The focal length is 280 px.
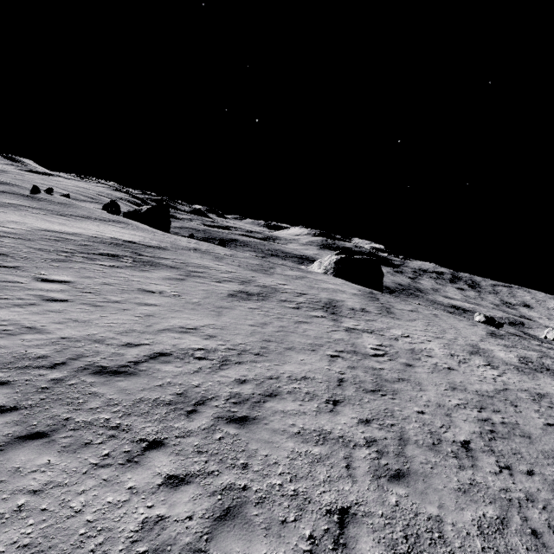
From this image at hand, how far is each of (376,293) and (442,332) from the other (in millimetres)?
16556

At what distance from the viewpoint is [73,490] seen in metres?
4.65

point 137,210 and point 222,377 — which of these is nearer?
point 222,377

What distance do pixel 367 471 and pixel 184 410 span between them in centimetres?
477

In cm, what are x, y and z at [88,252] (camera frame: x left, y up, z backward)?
(1518, 199, -2233)

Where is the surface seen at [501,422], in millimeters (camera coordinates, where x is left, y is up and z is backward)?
(-8844, -5743, -10906)

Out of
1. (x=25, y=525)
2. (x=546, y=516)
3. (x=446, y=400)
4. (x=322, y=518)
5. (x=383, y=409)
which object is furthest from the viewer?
(x=446, y=400)

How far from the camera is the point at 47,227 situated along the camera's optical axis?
2809cm

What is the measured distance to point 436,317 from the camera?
32031 mm

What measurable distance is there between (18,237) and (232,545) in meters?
26.5

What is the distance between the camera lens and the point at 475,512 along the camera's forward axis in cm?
627

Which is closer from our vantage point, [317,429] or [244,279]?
[317,429]

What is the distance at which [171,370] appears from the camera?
349 inches

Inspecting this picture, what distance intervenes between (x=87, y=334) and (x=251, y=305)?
10.6m

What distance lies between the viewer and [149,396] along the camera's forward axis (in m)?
7.44

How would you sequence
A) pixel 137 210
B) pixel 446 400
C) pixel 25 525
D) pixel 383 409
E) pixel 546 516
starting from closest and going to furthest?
1. pixel 25 525
2. pixel 546 516
3. pixel 383 409
4. pixel 446 400
5. pixel 137 210

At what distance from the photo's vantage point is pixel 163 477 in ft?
17.3

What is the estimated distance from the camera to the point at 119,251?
84.0ft

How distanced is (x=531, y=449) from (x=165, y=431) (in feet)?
39.2

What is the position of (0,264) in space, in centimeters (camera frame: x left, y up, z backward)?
(1484, 67, -1486)

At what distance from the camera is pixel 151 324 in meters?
12.1

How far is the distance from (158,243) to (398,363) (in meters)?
31.8

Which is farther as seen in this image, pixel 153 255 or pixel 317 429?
pixel 153 255
